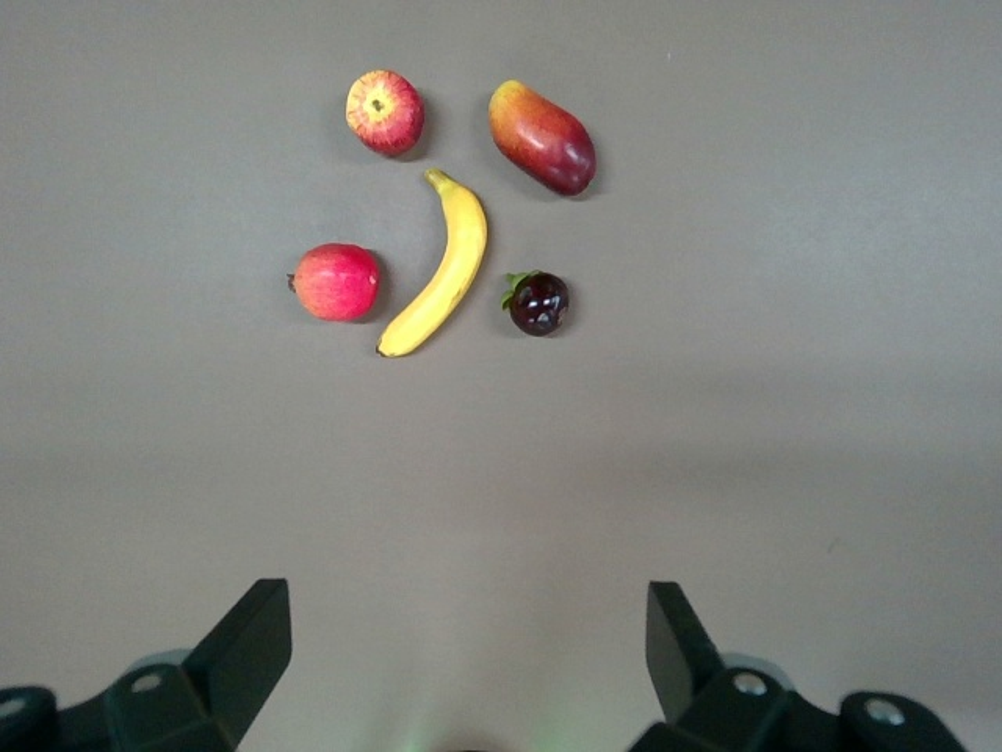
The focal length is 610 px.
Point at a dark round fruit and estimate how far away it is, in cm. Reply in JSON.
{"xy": [537, 304], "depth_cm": 57.0}
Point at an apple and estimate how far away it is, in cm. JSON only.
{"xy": [384, 110], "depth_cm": 54.1}
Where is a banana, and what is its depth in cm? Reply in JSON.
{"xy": [436, 301], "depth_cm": 58.9}
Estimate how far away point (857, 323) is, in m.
0.607
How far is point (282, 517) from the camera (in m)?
0.671
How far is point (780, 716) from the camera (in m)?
0.097
